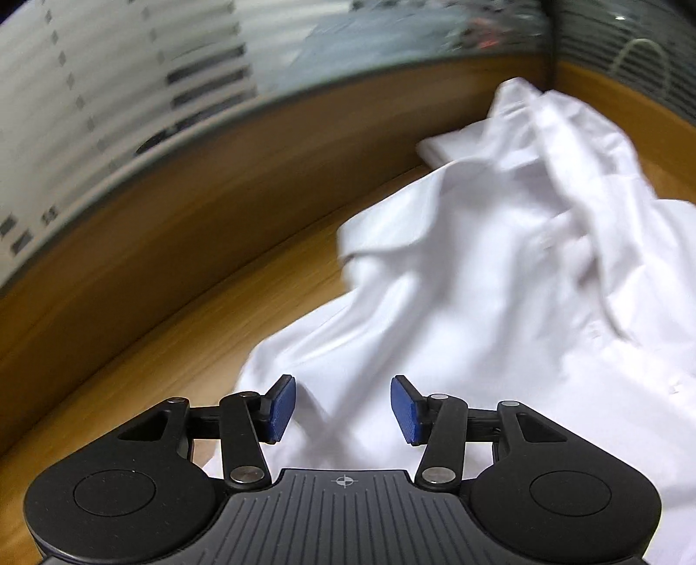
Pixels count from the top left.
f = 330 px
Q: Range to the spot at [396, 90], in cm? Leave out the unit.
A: 27.7
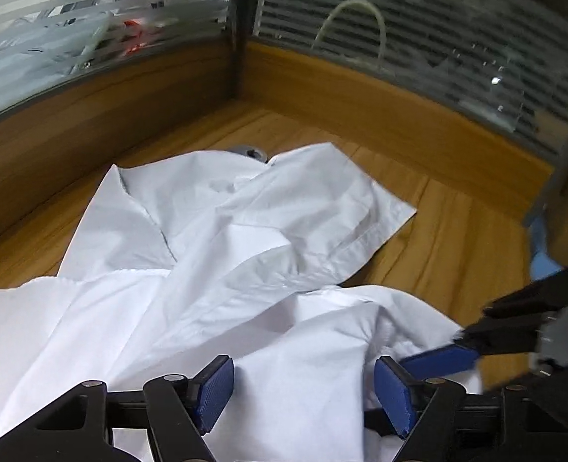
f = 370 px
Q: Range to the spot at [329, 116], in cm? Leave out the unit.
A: 59.5
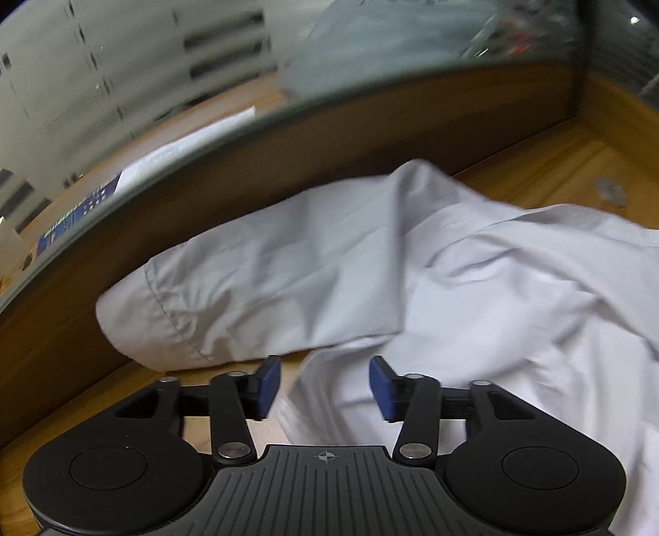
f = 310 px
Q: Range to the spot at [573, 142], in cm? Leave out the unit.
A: 36.4
